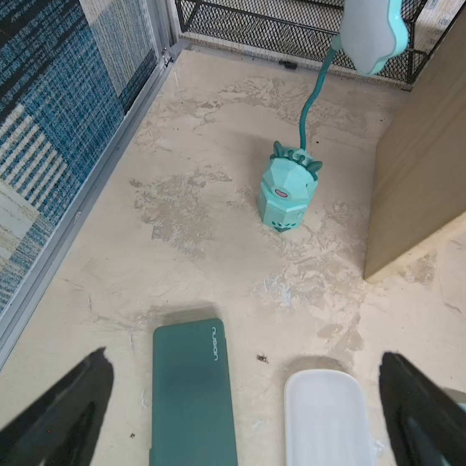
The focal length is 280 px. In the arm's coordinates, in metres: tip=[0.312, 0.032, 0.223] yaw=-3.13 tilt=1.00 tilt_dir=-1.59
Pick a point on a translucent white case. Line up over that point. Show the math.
Translucent white case: pixel (327, 415)
Where the gripper would land: (236, 378)
Error right in the picture ≈ 0.087 m
Error up in the picture ≈ -0.028 m
Picture right, in the arm's axes = (cos(yaw), sin(yaw)) = (cos(-3.13), sin(-3.13)) = (-1.000, -0.012)
Picture up, in the arm's axes = (-sin(yaw), cos(yaw)) = (0.012, -1.000)
Move = error right × picture right + error up × picture up = 0.087 × (-1.000, -0.012) + (-0.028) × (0.012, -1.000) = (-0.087, 0.027) m
New position = tip + move = (0.312, 0.032) + (-0.087, 0.027) = (0.225, 0.059) m
Length of the move = √((-0.087)² + 0.027²) = 0.091 m
Lined up before moving (within 0.02 m)? 0.091 ≥ 0.02, so no
